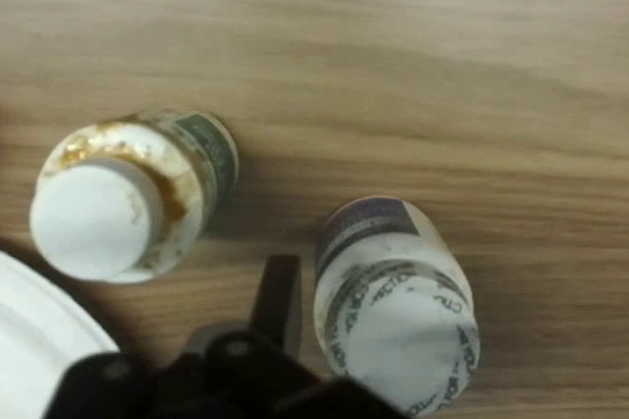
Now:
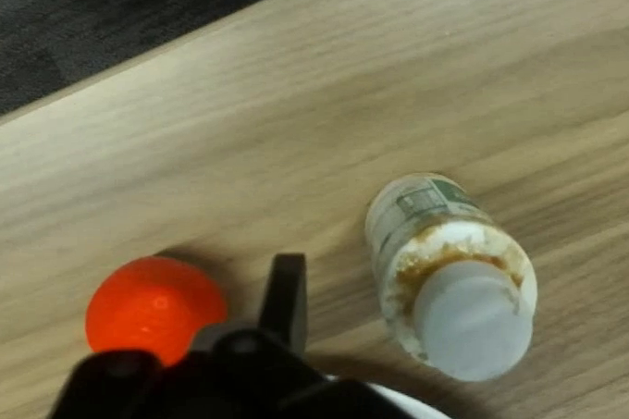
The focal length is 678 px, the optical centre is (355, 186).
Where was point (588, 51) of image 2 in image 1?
[403, 66]
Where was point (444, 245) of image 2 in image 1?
[120, 143]
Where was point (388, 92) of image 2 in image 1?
[200, 19]
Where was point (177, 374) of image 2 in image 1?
on the gripper
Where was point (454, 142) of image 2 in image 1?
[245, 96]
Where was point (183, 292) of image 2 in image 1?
out of view
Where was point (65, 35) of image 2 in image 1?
out of view
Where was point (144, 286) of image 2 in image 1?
out of view
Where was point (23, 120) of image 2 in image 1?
out of view
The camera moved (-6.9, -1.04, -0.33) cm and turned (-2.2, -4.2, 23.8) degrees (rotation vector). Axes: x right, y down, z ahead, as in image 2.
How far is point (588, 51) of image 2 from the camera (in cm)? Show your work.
Same point in image 1: (403, 66)
Lens distortion: small
Corrected for the turn = (403, 66) rotated by (2.2, 4.2, -23.8) degrees = (394, 19)
Shift in x = 394 - 588 = -194 px
Pixels from centre = 394 - 355 = 39 px
Depth = (focal length * move right - pixels from centre * move ahead) / shift = (678 * (-6.9) - 39 * (-0.33)) / (-194) = (-4678.2 - (-12.87)) / (-194) = -4665.33 / (-194) = 24.0 cm
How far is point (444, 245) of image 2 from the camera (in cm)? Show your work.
Same point in image 1: (120, 143)
Lens distortion: small
Corrected for the turn = (120, 143) rotated by (2.2, 4.2, -23.8) degrees = (170, 205)
Shift in x = 170 - 444 = -274 px
Pixels from centre = 170 - 355 = -185 px
Depth = (focal length * move right - pixels from centre * move ahead) / shift = (678 * (-6.9) - (-185) * (-0.33)) / (-274) = (-4678.2 - 61.05) / (-274) = -4739.25 / (-274) = 17.3 cm
